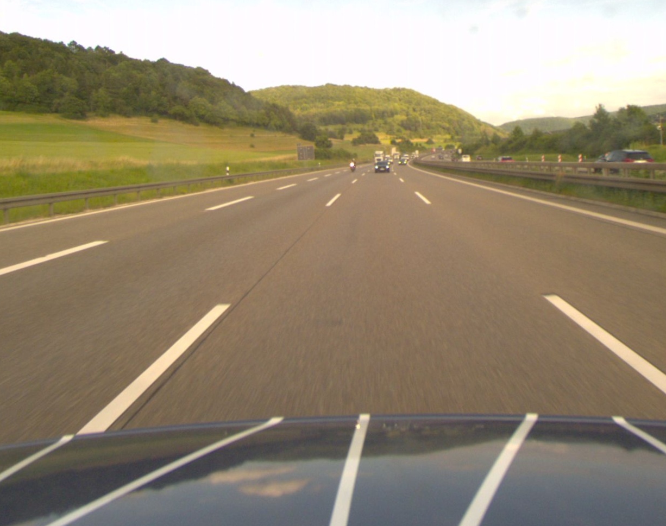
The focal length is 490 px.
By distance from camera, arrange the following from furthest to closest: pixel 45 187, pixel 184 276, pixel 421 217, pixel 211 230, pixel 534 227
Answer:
pixel 45 187
pixel 421 217
pixel 211 230
pixel 534 227
pixel 184 276

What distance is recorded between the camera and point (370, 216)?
46.5ft

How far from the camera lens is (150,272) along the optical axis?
8.09 metres

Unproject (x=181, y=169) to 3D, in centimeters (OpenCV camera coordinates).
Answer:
(-1335, -843, 4400)

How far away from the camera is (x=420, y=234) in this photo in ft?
34.7

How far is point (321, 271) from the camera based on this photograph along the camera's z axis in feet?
25.3

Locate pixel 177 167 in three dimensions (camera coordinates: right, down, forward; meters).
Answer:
(-13.70, -8.58, 44.10)

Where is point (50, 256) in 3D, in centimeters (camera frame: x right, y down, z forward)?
(-529, -19, 987)

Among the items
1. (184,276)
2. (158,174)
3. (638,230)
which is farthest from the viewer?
(158,174)

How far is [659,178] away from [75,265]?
46.5 ft

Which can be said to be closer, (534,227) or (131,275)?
(131,275)

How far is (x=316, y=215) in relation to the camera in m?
15.1

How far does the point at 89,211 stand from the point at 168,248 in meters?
10.3

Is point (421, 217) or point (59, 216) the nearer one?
point (421, 217)

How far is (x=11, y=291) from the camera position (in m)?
7.35

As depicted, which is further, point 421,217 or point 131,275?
point 421,217

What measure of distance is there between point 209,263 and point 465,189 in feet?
56.2

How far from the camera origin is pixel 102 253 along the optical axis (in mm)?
9913

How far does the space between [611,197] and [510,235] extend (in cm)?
653

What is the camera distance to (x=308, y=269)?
25.7 feet

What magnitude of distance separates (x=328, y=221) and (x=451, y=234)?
4.07 meters

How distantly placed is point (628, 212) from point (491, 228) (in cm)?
445

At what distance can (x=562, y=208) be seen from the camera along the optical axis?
1407 centimetres
